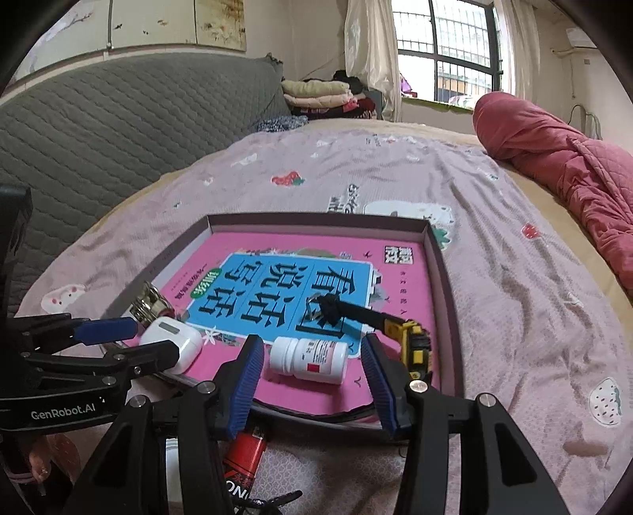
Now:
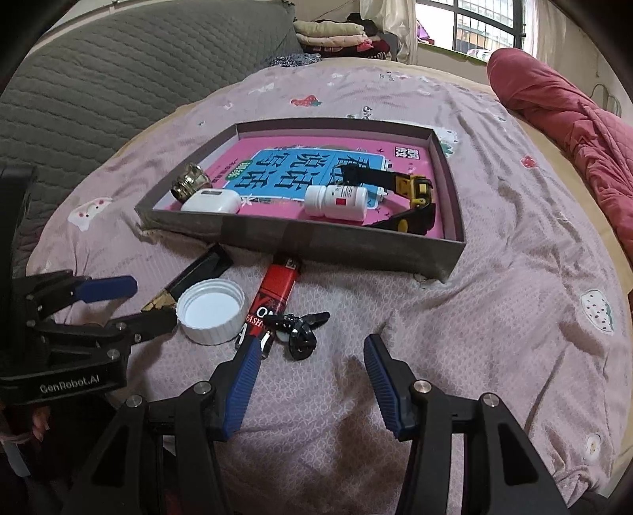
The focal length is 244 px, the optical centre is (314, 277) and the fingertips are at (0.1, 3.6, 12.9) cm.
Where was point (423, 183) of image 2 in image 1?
[419, 347]
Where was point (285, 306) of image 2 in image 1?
[253, 480]
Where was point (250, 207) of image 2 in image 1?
[212, 347]
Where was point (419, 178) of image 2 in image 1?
[414, 333]
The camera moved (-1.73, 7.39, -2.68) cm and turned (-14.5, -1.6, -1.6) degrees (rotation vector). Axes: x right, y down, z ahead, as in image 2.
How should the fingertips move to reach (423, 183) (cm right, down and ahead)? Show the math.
Same point in image 1: (419, 347)
Lens distortion: too large to triangulate
Depth by eye ≈ 14.8 cm
Right of the camera ≈ 7.6 cm
Down from the camera ≈ -6.5 cm
Offset = (right, down, depth) - fingertips = (7.6, -6.5, 14.8) - (0.1, 3.6, 12.9) = (7.5, -10.1, 1.9) cm
Between the fingers? no
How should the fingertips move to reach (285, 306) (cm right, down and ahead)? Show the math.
Same point in image 1: (253, 480)
Lens distortion: too large to triangulate
Depth by eye ≈ 16.5 cm
Right of the camera = (x - centre x) × depth / focal length = (285 - 314) × 16.5 / 244 = -2.0 cm
Down from the camera = (y - centre y) × depth / focal length = (306 - 277) × 16.5 / 244 = 2.0 cm
Offset = (right, down, depth) - fingertips = (-2.0, 2.0, 16.5) - (0.1, 3.6, 12.9) = (-2.1, -1.6, 3.6) cm
Between the fingers? no
